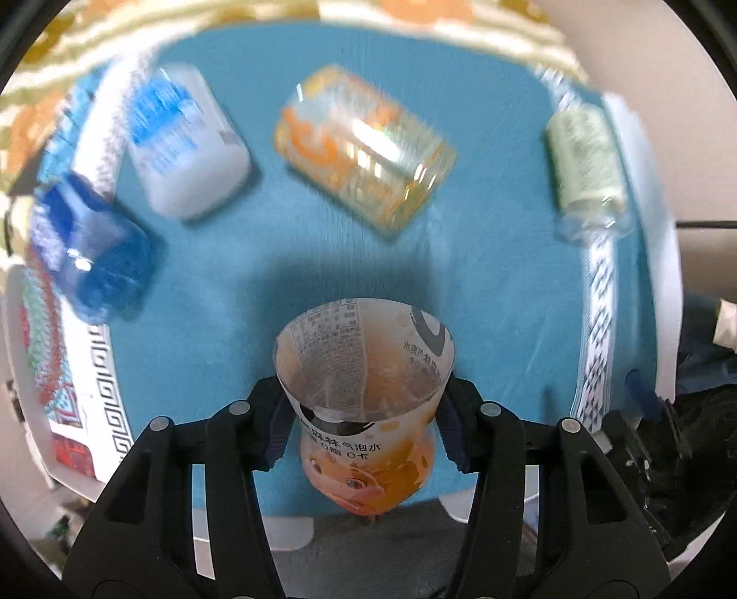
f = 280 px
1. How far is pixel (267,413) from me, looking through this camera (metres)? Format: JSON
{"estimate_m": 0.077}
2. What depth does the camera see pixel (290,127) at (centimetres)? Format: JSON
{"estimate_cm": 13.2}
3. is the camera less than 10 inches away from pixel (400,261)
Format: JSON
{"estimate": true}
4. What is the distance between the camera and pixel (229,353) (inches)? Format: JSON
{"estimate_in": 6.4}
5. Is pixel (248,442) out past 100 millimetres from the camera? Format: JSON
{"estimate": false}
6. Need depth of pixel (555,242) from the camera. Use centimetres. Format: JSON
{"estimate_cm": 21.0}
